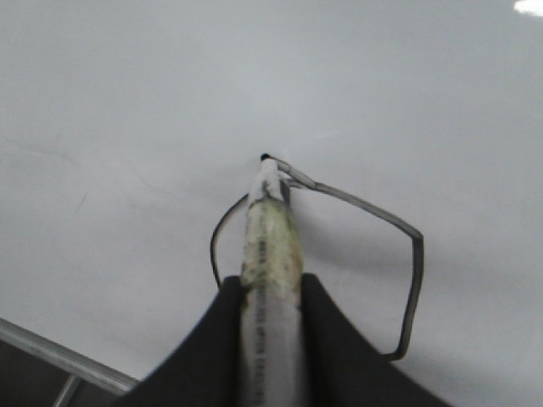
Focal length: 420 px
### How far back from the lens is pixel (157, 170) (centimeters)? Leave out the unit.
18.9

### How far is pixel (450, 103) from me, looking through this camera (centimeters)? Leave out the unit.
13.0

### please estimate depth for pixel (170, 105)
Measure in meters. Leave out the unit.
0.171

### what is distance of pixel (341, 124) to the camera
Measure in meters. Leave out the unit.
0.147

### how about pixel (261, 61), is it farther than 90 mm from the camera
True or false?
true

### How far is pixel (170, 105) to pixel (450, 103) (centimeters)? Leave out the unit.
10.6

